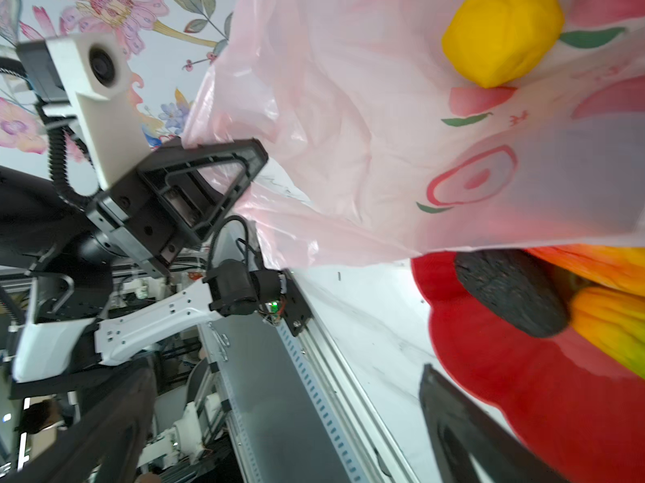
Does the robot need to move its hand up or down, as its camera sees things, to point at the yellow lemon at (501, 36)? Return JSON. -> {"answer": "up"}
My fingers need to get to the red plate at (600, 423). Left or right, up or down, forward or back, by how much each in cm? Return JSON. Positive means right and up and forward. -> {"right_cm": 22.6, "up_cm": -11.4, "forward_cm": 5.7}
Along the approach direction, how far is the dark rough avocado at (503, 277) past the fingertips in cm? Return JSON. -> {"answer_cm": 11.8}
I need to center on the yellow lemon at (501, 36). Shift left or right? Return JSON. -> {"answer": "right"}
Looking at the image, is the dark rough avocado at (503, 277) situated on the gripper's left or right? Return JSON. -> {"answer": "right"}
